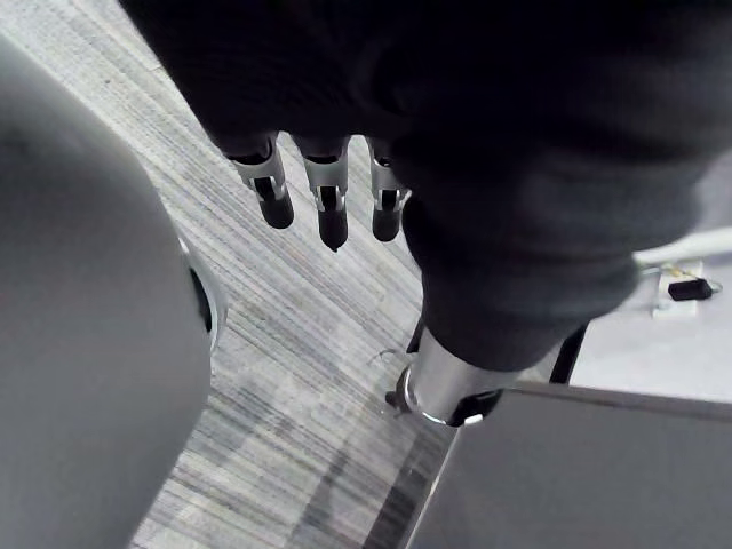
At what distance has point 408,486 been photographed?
683 mm

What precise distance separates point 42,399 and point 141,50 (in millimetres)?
573

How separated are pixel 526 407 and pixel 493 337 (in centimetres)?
38.8

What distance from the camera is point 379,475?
652 mm

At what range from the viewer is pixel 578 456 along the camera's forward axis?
0.344m

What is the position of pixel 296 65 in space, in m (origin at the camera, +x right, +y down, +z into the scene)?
(-0.015, -0.041, 0.065)

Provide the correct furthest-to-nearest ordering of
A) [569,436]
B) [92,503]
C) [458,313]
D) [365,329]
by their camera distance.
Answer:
[365,329] > [569,436] > [92,503] > [458,313]

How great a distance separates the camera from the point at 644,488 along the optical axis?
28.9cm

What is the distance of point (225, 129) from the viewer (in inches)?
3.60

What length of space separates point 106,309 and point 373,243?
1.849 ft

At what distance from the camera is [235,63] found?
6.7 centimetres

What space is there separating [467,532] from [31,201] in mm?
455

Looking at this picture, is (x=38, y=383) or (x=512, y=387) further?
(x=512, y=387)

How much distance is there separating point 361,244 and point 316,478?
42.6 cm

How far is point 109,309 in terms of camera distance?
0.484 feet

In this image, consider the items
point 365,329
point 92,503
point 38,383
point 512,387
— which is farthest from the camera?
point 365,329

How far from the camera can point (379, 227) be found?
18.8cm

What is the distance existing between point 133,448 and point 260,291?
411 mm

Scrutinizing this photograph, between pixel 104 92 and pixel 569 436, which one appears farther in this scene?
pixel 104 92

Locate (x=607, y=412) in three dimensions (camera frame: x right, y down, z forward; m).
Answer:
(0.233, 0.126, 0.349)

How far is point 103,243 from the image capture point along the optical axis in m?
0.149

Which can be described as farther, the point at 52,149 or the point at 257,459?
the point at 257,459

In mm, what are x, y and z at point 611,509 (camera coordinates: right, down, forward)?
(202, 191, 297)
